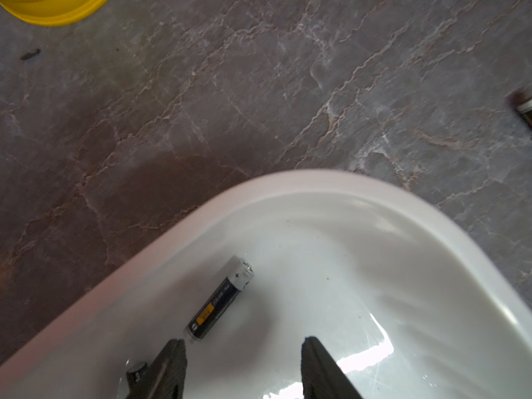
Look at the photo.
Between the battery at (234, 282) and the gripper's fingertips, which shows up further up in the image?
the battery at (234, 282)
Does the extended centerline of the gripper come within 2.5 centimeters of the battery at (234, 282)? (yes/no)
yes
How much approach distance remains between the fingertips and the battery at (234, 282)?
approx. 25 millimeters
